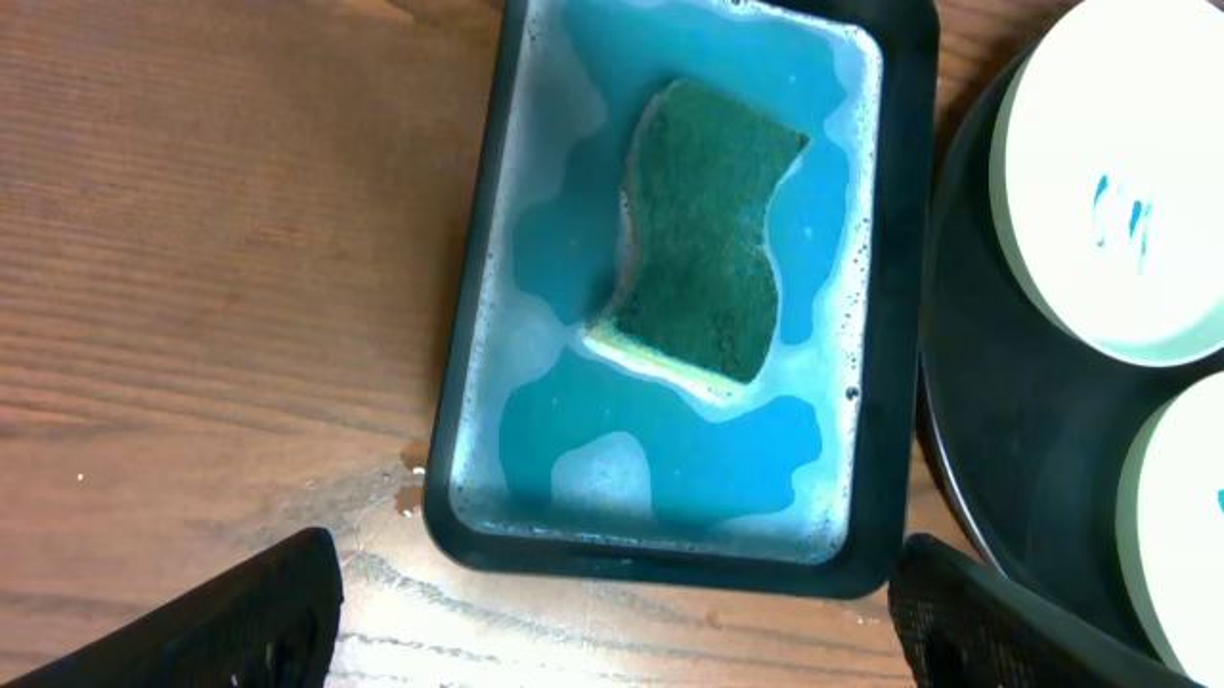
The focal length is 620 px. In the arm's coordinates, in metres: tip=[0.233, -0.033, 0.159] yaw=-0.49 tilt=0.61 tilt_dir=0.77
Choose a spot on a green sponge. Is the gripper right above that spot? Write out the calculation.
Green sponge: pixel (685, 323)
Where the gripper would land: (529, 471)
Offset right in the picture ≈ 0.058 m
Offset up in the picture ≈ 0.059 m
Picture right, in the arm's axes = (cos(yaw), sin(yaw)) = (cos(-0.49), sin(-0.49)) = (0.882, -0.471)
Picture up, in the arm's axes = (-sin(yaw), cos(yaw)) = (0.471, 0.882)
Move = offset right · picture right + offset up · picture up = 0.058 · (0.882, -0.471) + 0.059 · (0.471, 0.882) = (0.079, 0.025) m
New position = tip + move = (0.233, -0.033) + (0.079, 0.025) = (0.312, -0.008) m
Distance to move = √(0.079² + 0.025²) = 0.083 m
Lined up (within 0.02 m)? 0.083 ≥ 0.02, so no
